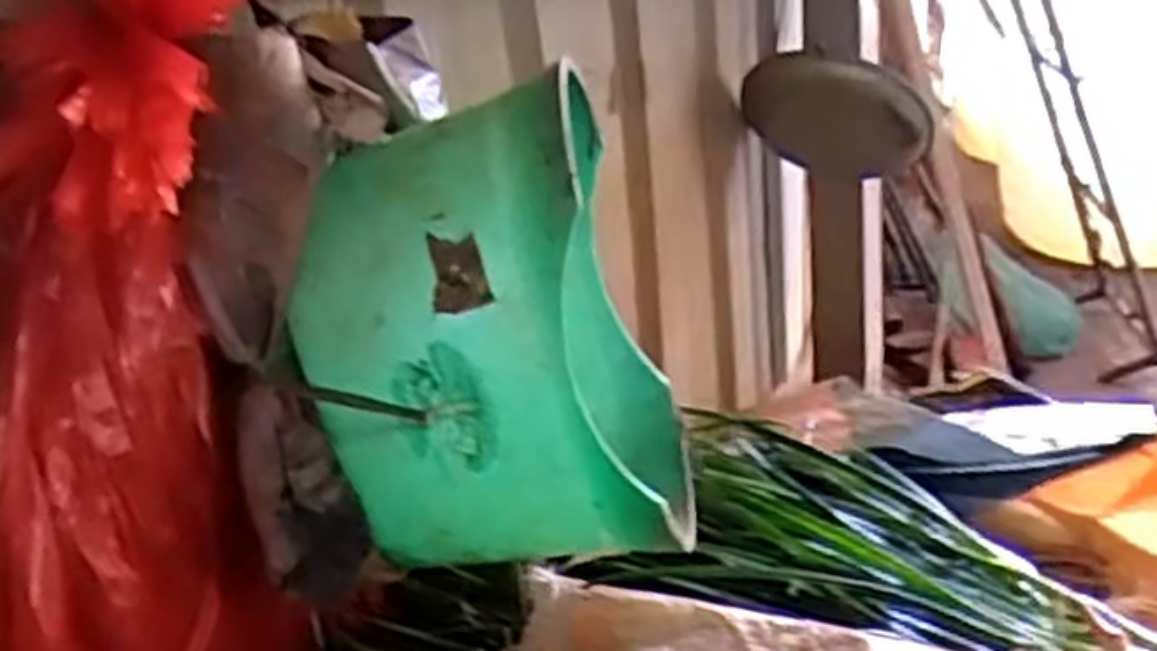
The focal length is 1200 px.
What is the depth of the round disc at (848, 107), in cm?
152.9
